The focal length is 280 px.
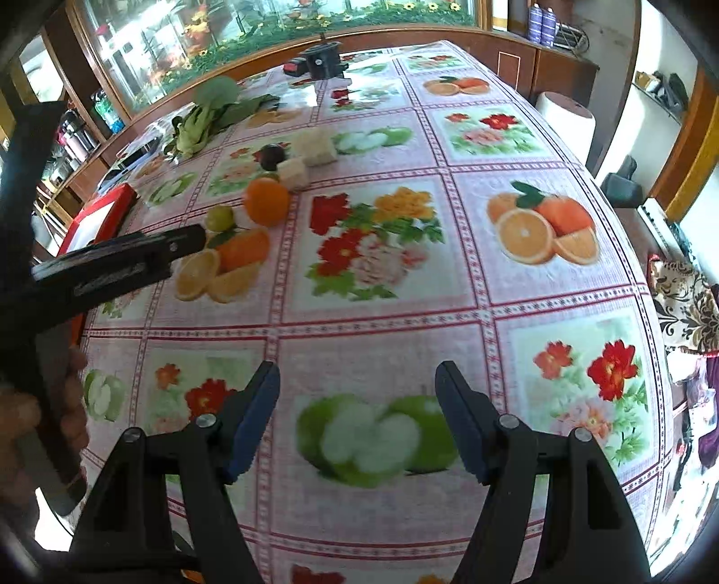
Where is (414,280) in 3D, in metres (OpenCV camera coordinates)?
(0.034, -0.009, 0.158)

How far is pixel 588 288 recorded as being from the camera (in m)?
0.13

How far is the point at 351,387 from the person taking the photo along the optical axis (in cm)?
13.7

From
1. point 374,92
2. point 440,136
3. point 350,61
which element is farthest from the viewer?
point 350,61

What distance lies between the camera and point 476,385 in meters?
0.12

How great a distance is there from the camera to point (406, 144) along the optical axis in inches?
8.66

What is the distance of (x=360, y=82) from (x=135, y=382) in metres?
0.45

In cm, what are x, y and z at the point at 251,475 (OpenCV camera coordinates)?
(-5.7, 9.8, 11.9)

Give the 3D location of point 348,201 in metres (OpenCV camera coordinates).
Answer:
(-0.006, -0.071, 0.197)

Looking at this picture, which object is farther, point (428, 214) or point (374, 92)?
point (374, 92)

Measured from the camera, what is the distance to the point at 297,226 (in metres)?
0.20

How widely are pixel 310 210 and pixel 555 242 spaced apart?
0.18 m

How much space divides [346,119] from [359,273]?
0.21 m

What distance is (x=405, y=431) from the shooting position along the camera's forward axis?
0.399 ft

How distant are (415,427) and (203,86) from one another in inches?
20.93

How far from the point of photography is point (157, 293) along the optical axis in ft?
0.63

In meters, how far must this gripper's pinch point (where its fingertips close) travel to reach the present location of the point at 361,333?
0.03

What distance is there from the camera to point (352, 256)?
0.569 ft

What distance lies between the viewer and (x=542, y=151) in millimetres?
184

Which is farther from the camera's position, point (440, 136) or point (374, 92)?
point (374, 92)

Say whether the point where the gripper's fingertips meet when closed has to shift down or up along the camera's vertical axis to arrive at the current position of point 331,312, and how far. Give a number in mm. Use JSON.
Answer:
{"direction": "up", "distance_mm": 27}

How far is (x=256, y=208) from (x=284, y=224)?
0.085 feet

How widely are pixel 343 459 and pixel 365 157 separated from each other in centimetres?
22.6

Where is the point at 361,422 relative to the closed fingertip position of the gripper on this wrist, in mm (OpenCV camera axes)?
(1, 26, -2)

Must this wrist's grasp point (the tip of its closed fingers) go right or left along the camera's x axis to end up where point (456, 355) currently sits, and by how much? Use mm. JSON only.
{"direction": "right", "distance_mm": 50}

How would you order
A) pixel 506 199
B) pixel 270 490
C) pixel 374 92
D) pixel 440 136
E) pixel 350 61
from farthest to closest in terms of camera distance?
pixel 350 61
pixel 374 92
pixel 440 136
pixel 506 199
pixel 270 490
